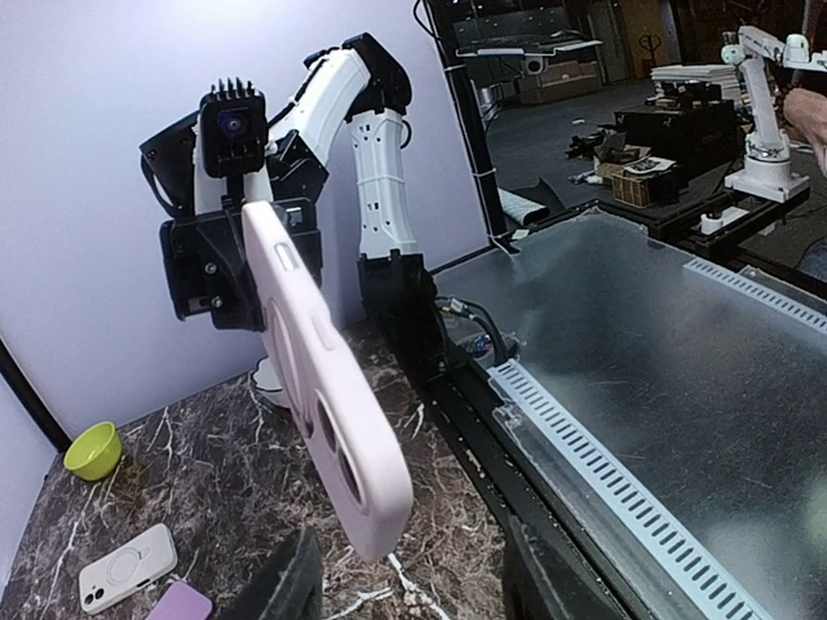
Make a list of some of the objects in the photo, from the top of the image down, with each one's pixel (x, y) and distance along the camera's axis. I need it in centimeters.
cardboard box: [578, 85]; 510.7 cm
black box: [702, 140]; 274.0 cm
cardboard box: [606, 171]; 298.5 cm
cardboard box: [628, 190]; 271.4 cm
yellow-green cup: [94, 455]; 59.9 cm
white phone case: [151, 556]; 40.1 cm

